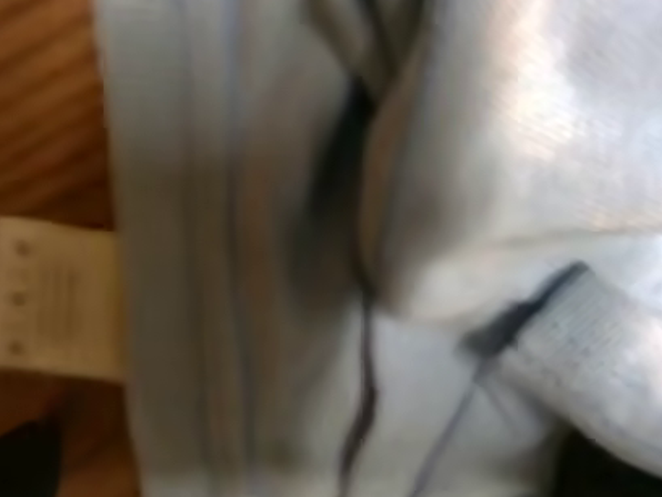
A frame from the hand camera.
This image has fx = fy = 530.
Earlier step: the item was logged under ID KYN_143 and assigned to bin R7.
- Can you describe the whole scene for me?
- A pale grey or whitish piece of fabric, with folds and dark lines, fills most of the blurry view. A brown, wood-like surface shows along the left side, and there are dark shapes in the bottom corners.
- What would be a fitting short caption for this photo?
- Blurry close-up of pale fabric
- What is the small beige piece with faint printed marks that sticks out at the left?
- It looks like a label or tag attached to the edge of the fabric.
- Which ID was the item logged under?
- KYN_143
- Not the pixel distance, the real one: how far is the spot at (575,481) from the spot at (301,99) (millimetres)? Tell me briefly.
- Roughly 79 mm.
- Does the beige label @ (52,297) fall at a range of less than 140 mm from the camera?
- yes
